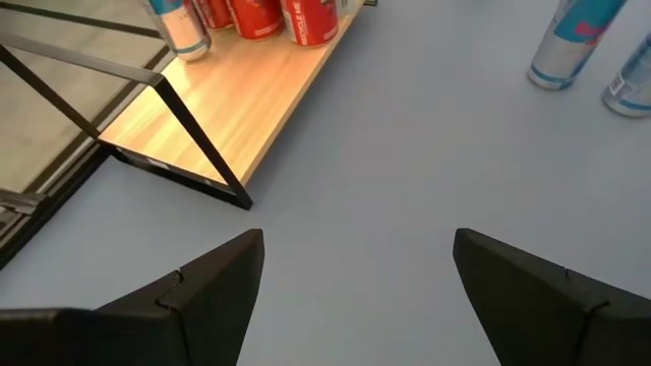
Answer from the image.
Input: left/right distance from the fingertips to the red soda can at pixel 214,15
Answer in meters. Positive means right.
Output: -0.16
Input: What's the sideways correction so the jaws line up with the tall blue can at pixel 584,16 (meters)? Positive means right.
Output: 0.24
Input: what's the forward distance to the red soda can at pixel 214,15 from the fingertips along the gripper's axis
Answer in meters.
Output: 0.38
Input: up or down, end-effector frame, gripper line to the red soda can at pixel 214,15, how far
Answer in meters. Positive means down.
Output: -0.12
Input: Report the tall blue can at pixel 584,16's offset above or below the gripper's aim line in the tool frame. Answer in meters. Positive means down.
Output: -0.10
